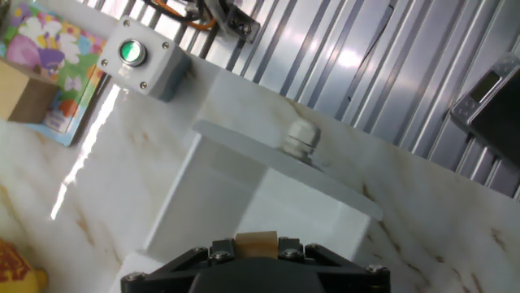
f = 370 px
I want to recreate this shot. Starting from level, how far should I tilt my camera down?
approximately 86 deg
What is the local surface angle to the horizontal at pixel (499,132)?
approximately 2 deg
